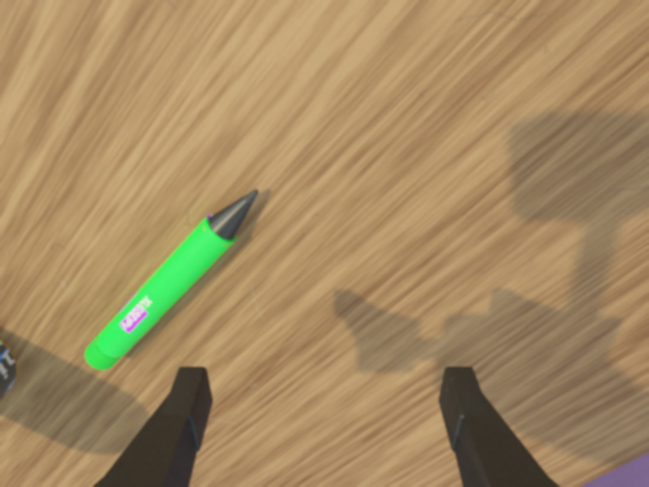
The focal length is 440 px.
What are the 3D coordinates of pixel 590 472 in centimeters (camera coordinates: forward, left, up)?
(30.6, -18.6, -16.0)

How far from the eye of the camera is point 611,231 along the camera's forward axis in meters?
0.206

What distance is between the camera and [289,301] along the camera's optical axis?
8.78 inches

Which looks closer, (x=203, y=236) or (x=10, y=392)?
(x=203, y=236)

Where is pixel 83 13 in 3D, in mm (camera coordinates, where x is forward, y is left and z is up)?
(155, 86, 82)

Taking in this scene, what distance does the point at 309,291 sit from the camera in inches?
8.66

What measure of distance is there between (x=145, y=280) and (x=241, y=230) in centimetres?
5.7

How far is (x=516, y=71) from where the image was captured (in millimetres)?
168

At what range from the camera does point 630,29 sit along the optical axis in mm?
162

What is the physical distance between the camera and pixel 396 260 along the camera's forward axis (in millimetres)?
212

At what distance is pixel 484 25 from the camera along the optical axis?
160mm

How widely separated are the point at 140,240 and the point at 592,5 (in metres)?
0.206

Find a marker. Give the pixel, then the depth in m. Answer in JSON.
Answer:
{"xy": [169, 283], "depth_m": 0.196}

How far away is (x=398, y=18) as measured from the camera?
0.518 ft

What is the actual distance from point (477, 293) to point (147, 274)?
0.165 meters

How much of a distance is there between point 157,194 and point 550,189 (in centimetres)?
17.3

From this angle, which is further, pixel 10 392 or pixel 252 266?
pixel 10 392
